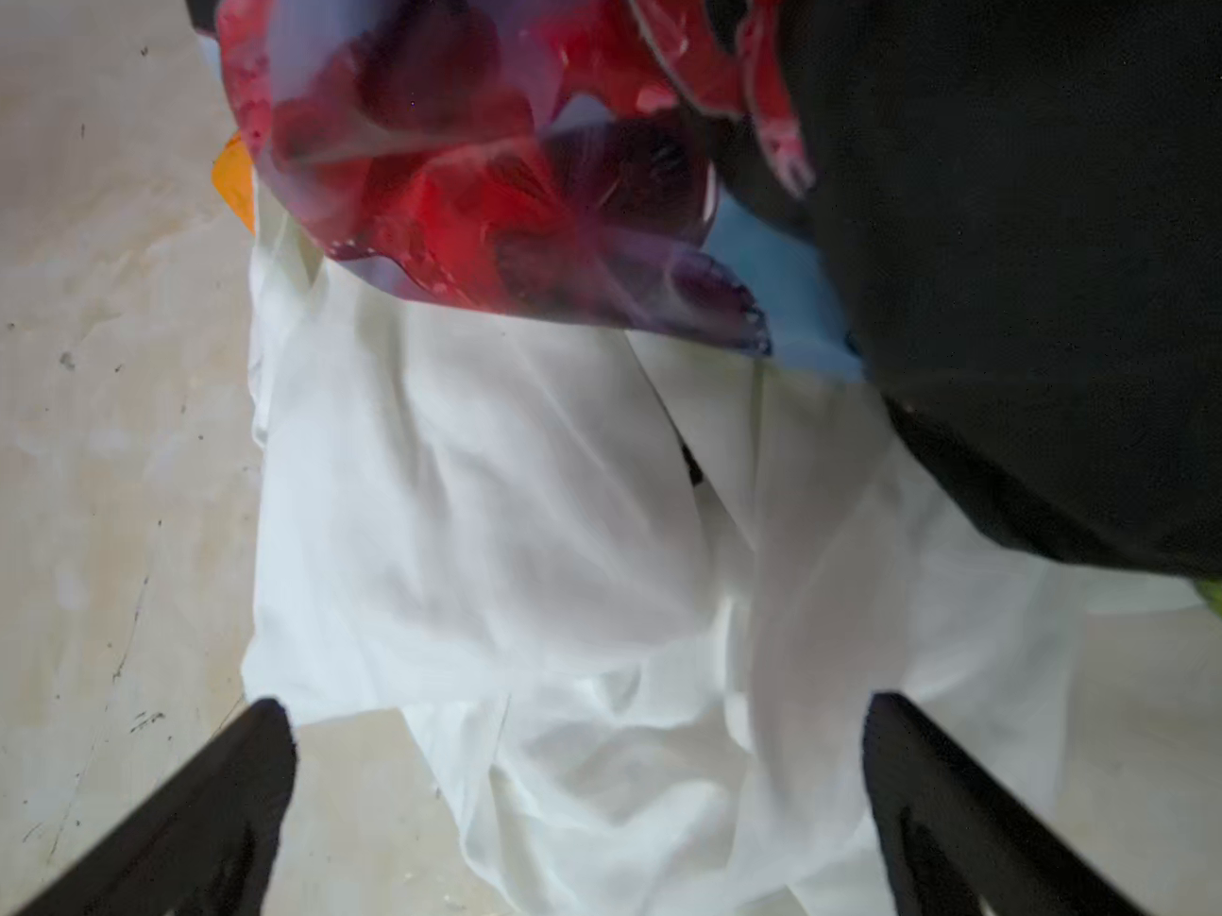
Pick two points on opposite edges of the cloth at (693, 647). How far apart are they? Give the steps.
Real size ≈ 20.7 cm
Edges: (261, 512), (1058, 762)
Size in pixels = √((1058 - 261)² + (762 - 512)²) = 835 px
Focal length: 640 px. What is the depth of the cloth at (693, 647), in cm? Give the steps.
Distance from the camera = focal length × real size / size in pixels = 640 × 20.7 / 835 = 15.9 cm
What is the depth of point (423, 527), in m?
0.17
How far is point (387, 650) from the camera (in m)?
0.18
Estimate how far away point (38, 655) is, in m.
0.26
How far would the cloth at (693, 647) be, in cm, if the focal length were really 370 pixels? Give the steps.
Distance from the camera = focal length × real size / size in pixels = 370 × 20.7 / 835 = 9.2 cm
